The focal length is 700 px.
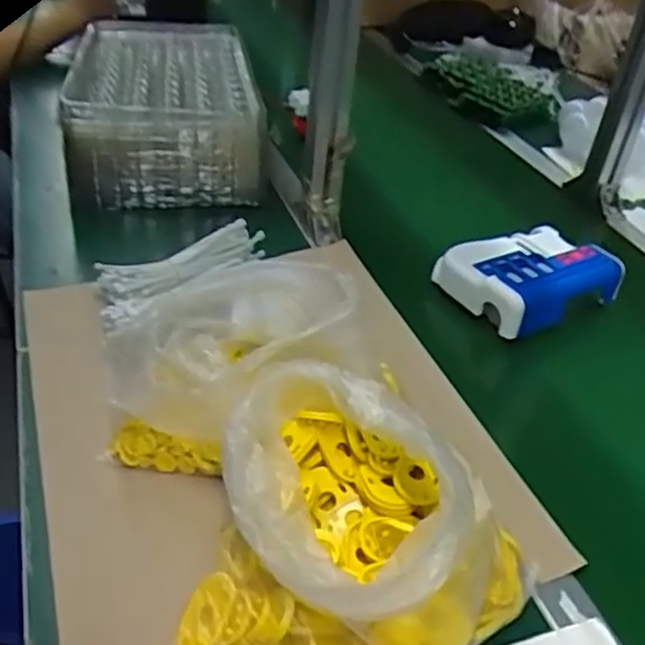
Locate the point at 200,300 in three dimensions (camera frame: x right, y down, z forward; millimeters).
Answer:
(-109, -19, 625)

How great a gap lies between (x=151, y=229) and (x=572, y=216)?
0.636m

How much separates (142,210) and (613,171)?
2.211ft

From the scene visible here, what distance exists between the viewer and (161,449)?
1.852 ft

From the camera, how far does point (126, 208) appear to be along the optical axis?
868 millimetres

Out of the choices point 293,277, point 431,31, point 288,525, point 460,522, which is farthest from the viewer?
point 431,31

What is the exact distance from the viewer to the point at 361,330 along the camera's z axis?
0.579 metres

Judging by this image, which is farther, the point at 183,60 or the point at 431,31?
the point at 431,31

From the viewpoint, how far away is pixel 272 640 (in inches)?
16.98

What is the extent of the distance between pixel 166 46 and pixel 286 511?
2.603ft

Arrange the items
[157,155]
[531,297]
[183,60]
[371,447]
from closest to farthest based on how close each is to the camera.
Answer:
[371,447] → [531,297] → [157,155] → [183,60]

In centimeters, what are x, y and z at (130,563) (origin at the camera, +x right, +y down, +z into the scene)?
(-15.5, 19.5, 56.6)

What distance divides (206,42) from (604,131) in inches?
24.08

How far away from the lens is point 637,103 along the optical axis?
38.90 inches

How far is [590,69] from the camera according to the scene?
1.695 meters

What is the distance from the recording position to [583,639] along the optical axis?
0.490 metres

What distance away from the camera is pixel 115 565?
570mm

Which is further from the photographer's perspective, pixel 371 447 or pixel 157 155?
pixel 157 155

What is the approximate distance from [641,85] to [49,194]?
806 millimetres

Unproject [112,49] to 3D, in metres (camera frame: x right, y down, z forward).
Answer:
(-0.304, -0.395, 1.023)

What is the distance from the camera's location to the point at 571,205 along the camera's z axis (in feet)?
3.577

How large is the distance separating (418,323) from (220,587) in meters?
0.468

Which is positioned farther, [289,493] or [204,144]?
[204,144]
